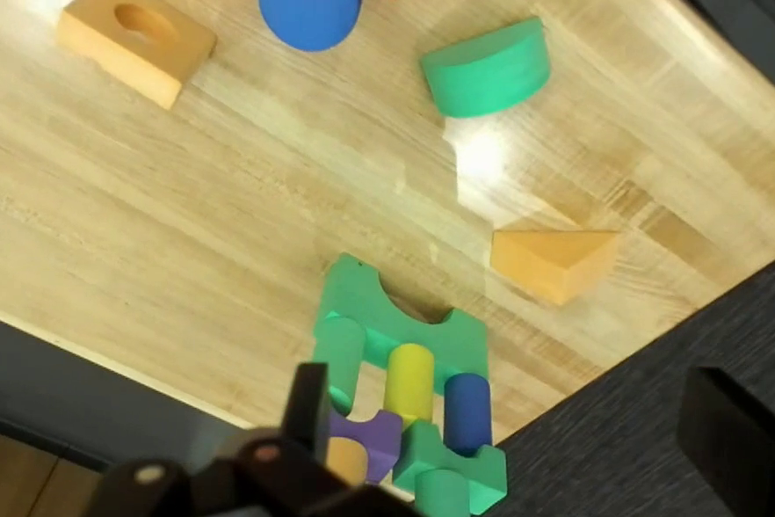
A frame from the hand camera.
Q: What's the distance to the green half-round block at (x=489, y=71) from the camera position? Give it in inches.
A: roughly 15.9 inches
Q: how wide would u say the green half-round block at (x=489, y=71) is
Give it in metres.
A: roughly 0.049 metres
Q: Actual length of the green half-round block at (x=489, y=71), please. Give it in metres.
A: roughly 0.077 metres
